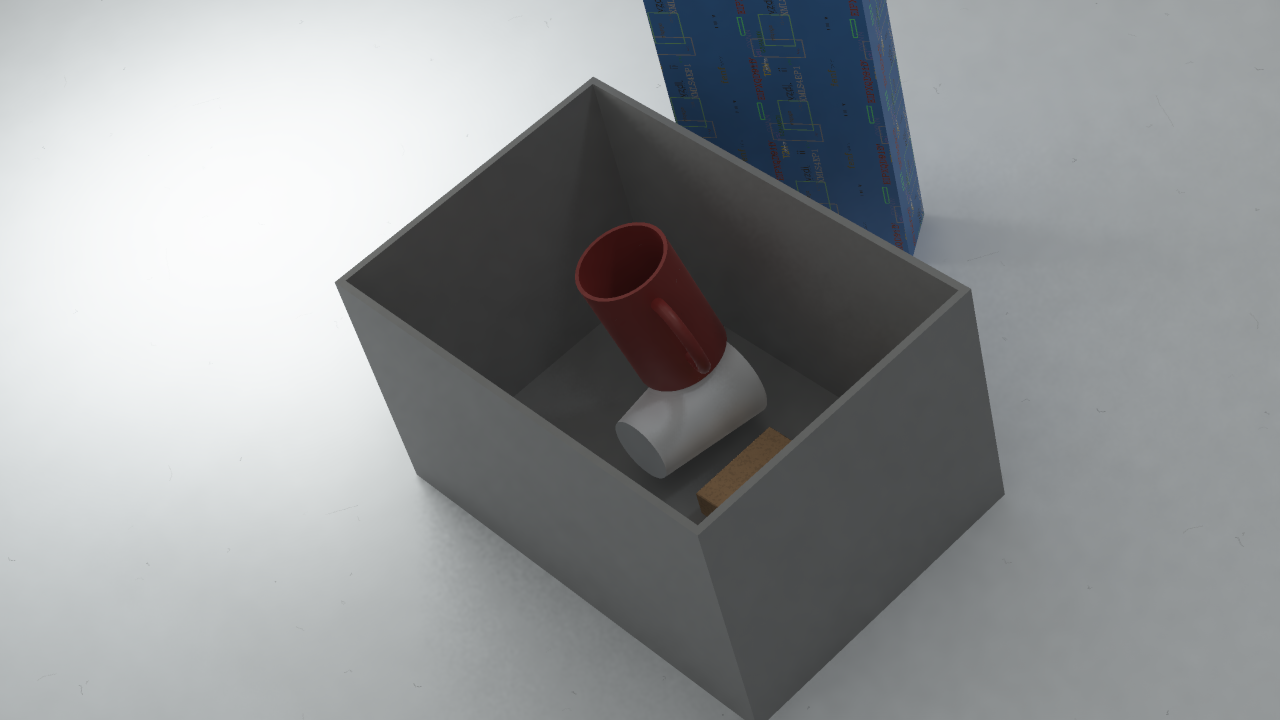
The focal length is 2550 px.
Input: So how far away from us is the mug seen at [652, 313] in this picture (feet)? No need to be exact.
Output: 6
Input: what depth is the point at [684, 243] at
(in feet) No need to be exact.
Output: 6
Input: camera to the cup seen at [691, 416] distance pls
(in feet) No need to be exact.
Output: 6
Input: Let me know whether the point at [782, 363] is farther from the camera than 10 feet.
Output: nope
Input: Could you estimate how far the point at [541, 482] is from the camera (feet)? No need to be exact.
Output: 6
Input: What's the camera's distance to the point at [423, 600] (feet)? No need to be exact.
Output: 6
Input: At what distance from the camera does the point at [518, 292] appear (feet)? No need to be exact.
Output: 6
Input: Find out if the point at [219, 362] is farther than 10 feet from the camera
Output: nope
